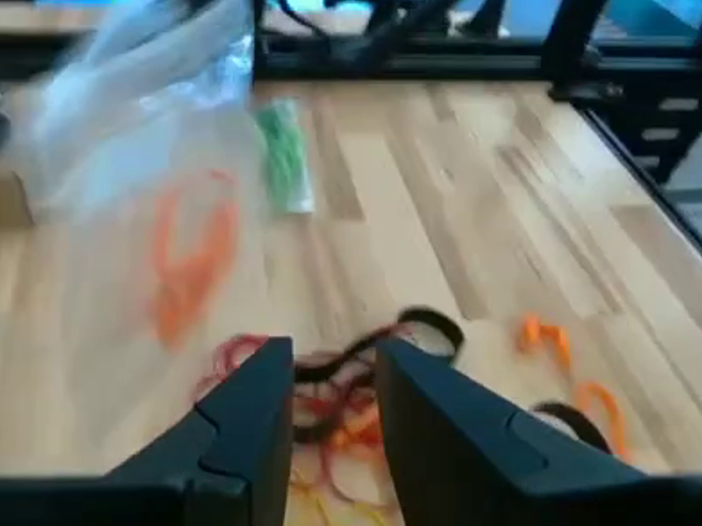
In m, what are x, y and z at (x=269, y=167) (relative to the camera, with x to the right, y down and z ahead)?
(-0.072, -0.083, 0.499)

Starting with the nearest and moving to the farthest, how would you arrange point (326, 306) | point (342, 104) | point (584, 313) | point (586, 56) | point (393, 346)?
1. point (393, 346)
2. point (326, 306)
3. point (584, 313)
4. point (342, 104)
5. point (586, 56)

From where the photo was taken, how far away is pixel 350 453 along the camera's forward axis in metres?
0.332

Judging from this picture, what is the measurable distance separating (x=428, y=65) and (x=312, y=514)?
19.78 inches

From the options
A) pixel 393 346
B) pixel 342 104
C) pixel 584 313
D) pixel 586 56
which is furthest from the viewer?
pixel 586 56

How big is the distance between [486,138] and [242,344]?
1.134 feet

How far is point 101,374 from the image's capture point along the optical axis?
1.119ft

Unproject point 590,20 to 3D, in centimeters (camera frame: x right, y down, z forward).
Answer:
(24.9, -25.6, 64.0)

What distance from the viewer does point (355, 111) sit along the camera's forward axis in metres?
0.594

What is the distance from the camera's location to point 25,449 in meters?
0.301

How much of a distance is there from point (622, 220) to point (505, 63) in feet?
0.814

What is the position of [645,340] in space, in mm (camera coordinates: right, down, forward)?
(206, 55, 433)

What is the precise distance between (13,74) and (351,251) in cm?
39.3

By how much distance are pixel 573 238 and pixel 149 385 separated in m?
0.358

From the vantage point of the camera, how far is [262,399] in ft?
0.247

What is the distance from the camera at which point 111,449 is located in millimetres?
310

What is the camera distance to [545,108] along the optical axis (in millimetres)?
651

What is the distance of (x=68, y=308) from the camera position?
371mm

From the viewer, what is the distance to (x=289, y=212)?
0.471m

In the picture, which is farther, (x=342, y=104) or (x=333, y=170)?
(x=342, y=104)

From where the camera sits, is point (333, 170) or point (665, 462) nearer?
point (665, 462)

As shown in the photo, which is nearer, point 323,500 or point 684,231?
point 323,500

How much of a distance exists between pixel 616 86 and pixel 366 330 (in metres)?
0.504
